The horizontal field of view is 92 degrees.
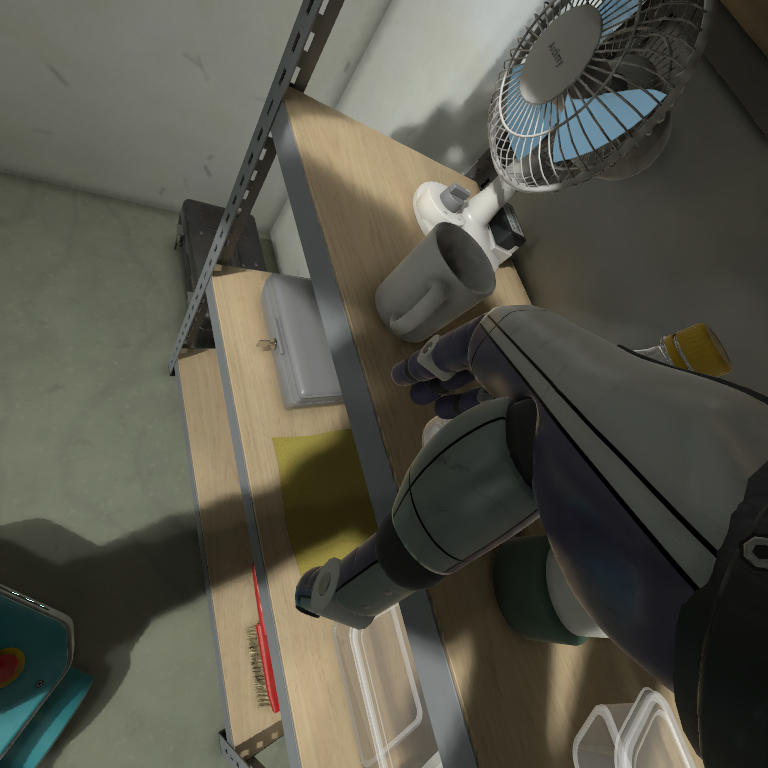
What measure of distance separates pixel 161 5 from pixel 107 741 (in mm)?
1439

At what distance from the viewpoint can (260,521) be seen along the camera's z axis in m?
0.56

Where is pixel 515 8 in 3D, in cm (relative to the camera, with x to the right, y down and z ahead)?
(22.4, -63.9, 62.6)

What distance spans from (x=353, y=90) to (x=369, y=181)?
732mm

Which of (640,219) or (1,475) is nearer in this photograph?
(640,219)

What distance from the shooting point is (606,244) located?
0.54m

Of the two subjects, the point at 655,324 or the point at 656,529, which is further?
the point at 655,324

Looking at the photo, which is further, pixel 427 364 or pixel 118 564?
pixel 118 564

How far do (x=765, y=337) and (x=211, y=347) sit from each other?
1160 millimetres

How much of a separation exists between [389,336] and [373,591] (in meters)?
0.29

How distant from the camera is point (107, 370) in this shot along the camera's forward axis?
3.010 feet

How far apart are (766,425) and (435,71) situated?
3.176 feet

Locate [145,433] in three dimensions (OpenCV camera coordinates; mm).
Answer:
(-592, 123, 912)

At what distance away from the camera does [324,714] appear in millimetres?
514

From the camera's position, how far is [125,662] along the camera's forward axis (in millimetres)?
736

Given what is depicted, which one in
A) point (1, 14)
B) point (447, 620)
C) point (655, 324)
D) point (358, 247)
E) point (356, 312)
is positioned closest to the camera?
point (447, 620)

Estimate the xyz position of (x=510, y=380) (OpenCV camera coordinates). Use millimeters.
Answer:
(32, -1, 93)

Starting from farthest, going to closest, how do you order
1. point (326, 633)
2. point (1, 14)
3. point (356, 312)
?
1. point (1, 14)
2. point (326, 633)
3. point (356, 312)

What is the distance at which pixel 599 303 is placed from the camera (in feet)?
1.80

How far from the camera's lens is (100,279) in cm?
99.1

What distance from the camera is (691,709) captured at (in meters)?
0.04

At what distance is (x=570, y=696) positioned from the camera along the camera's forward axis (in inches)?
12.91

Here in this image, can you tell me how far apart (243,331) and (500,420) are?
0.67 m
